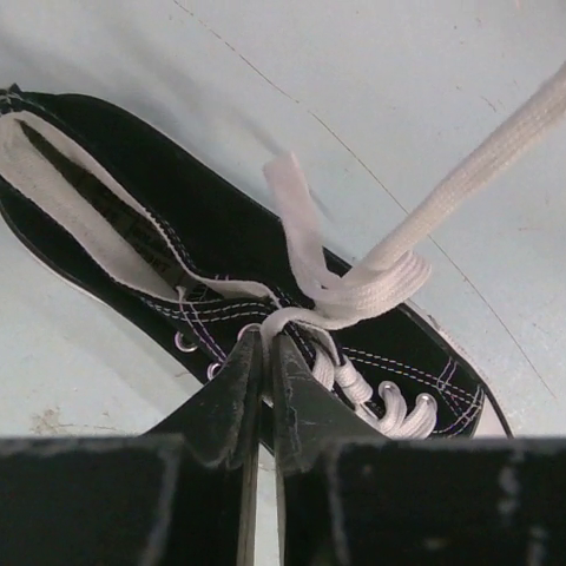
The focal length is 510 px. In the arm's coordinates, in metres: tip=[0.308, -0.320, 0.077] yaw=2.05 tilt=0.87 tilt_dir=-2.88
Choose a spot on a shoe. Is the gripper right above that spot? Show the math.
Shoe: pixel (116, 206)
Where the gripper would land: (229, 319)
Offset right in the picture ≈ -0.044 m
Offset up in the picture ≈ 0.042 m
Picture right, in the arm's axes = (cos(yaw), sin(yaw)) = (cos(2.05), sin(2.05)) = (-0.461, 0.887)
Picture up, in the arm's axes = (-sin(yaw), cos(yaw)) = (-0.887, -0.461)
Move = offset right × picture right + offset up × picture up = -0.044 × (-0.461, 0.887) + 0.042 × (-0.887, -0.461) = (-0.017, -0.058) m
Target = tip + move = (0.308, -0.320) + (-0.017, -0.058) = (0.291, -0.378) m
Length of the move = √((-0.017)² + (-0.058)²) = 0.060 m
Lined up (within 0.02 m)? 0.060 ≥ 0.02, so no
